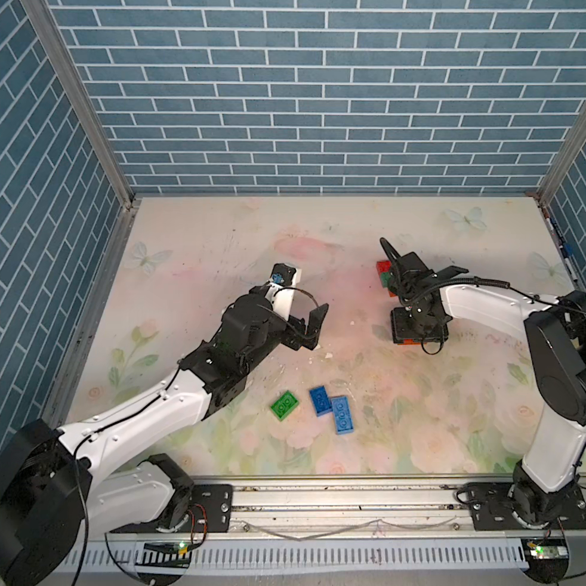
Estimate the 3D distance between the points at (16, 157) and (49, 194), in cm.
11.7
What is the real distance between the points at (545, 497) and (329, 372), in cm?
42.5
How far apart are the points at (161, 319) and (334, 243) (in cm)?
45.3
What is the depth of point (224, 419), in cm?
85.1
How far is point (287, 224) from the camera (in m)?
1.165
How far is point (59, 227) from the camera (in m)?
0.949
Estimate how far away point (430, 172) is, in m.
1.212
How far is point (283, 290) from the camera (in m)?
0.697
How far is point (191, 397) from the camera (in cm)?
55.9
